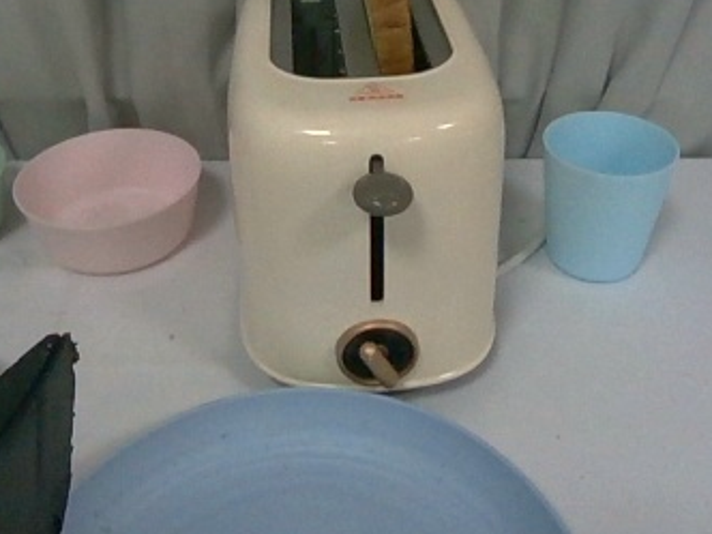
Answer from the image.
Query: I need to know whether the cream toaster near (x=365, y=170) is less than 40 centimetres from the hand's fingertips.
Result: Yes
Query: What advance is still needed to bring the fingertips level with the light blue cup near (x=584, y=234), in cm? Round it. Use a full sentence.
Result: The axial distance from the jaws to the light blue cup near (x=584, y=234) is 32 centimetres.
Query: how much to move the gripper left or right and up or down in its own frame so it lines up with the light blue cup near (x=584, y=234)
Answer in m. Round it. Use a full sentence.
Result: Aligning the claw with the light blue cup near (x=584, y=234) in the gripper's own frame takes 0.14 metres to the right and 0.22 metres down.
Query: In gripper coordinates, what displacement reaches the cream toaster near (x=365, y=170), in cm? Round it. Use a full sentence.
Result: In the end effector's own frame, reaching the cream toaster near (x=365, y=170) takes a move of 1 centimetre to the right, 12 centimetres down and 23 centimetres forward.
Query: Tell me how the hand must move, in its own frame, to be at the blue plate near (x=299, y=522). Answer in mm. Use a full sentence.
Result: The TCP reaches the blue plate near (x=299, y=522) after a tool-frame translation of 18 millimetres to the left, 252 millimetres down and 159 millimetres forward.
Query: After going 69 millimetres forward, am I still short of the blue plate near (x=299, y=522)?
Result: Yes
